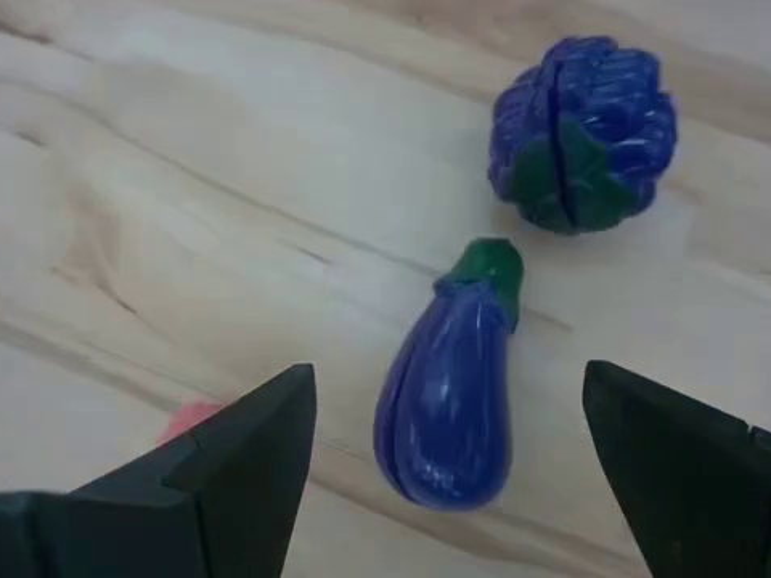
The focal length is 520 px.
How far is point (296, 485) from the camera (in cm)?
9.1
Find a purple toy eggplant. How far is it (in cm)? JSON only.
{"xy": [440, 415], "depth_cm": 12.5}
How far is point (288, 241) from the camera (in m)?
0.168
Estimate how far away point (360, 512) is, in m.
0.151
